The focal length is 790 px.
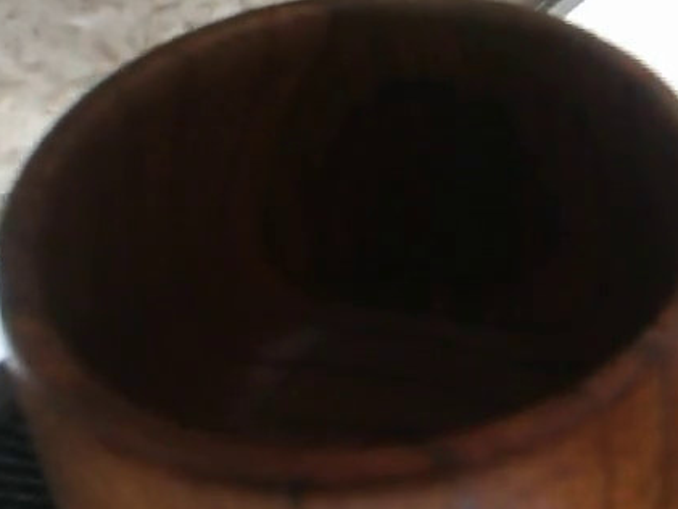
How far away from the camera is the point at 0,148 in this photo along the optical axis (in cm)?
12.7

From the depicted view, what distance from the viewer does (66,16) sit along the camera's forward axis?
0.367ft

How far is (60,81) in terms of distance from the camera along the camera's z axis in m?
0.121

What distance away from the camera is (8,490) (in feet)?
0.280

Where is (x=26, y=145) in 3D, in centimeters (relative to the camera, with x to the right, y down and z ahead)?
(-5.0, -1.8, 12.9)

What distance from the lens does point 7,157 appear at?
0.424ft

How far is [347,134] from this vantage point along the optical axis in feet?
0.374

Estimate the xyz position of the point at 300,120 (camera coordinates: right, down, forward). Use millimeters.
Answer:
(-6, -19, 111)

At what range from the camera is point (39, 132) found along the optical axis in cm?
12.8

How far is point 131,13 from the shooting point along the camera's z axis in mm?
117
